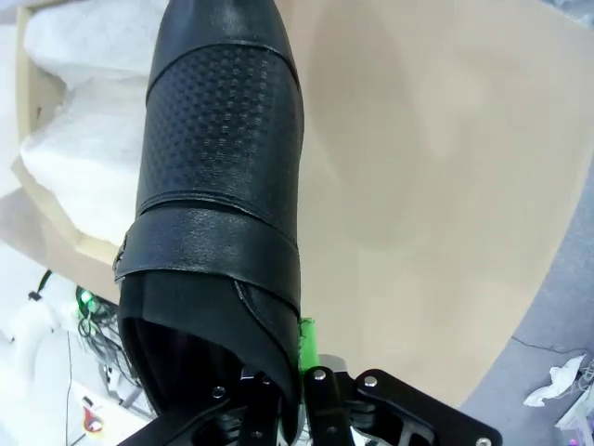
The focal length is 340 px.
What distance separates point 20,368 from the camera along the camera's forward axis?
0.598 meters

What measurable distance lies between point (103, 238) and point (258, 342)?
0.537 meters

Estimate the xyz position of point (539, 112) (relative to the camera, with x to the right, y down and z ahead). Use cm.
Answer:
(26.3, -12.8, 28.0)

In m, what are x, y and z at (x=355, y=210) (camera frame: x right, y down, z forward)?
(0.070, -0.024, 0.389)

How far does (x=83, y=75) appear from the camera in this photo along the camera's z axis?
324mm

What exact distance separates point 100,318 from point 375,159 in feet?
2.760

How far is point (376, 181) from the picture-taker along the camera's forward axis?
14.49 inches

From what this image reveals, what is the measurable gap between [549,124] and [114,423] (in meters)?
1.568

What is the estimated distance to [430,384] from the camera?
474 mm

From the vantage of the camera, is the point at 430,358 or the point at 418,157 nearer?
the point at 418,157

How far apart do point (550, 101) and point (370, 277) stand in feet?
1.012

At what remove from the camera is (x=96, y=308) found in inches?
31.31

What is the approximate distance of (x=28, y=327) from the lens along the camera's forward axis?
2.153 ft

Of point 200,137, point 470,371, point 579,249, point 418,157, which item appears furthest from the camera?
point 579,249

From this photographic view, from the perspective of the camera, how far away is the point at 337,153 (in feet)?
1.202

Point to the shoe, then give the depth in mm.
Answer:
(218, 186), 99 mm

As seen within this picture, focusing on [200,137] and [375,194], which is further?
[375,194]

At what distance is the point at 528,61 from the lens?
0.261 m
